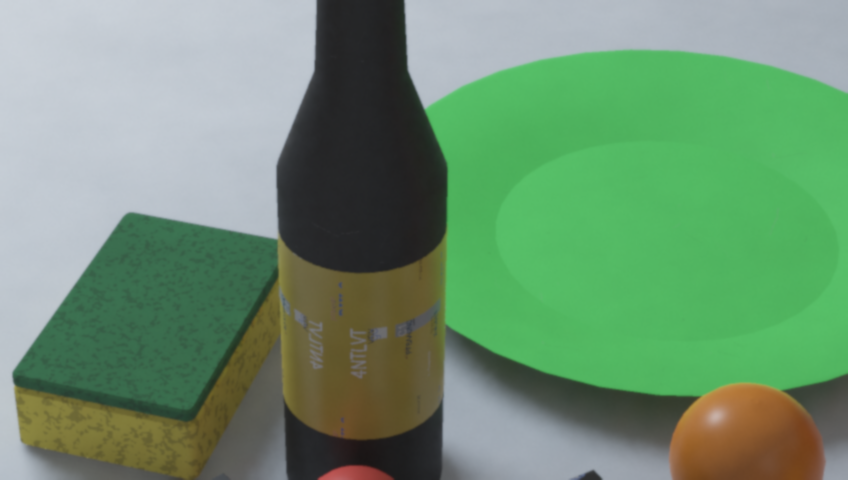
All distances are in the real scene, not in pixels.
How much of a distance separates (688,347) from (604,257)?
7.1 centimetres

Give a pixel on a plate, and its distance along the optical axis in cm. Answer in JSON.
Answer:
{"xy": [650, 220], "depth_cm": 98.2}

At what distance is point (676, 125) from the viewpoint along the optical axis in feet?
3.409

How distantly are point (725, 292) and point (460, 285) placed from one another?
0.371 ft

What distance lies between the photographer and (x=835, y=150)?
3.329ft

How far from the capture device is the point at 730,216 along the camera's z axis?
985 millimetres

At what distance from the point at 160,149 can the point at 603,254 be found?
0.217 m

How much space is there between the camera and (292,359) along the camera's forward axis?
802 mm

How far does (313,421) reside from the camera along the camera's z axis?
0.809m

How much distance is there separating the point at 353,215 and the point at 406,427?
0.099 meters

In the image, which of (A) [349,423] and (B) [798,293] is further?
(B) [798,293]

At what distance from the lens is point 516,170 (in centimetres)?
101.0

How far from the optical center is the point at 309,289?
77.4 centimetres

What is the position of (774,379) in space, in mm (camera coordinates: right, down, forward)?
(137, 55, 870)

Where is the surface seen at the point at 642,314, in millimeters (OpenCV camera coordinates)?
(91, 31, 927)

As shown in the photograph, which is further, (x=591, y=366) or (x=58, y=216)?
(x=58, y=216)

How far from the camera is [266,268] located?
0.897 meters

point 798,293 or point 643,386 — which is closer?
point 643,386
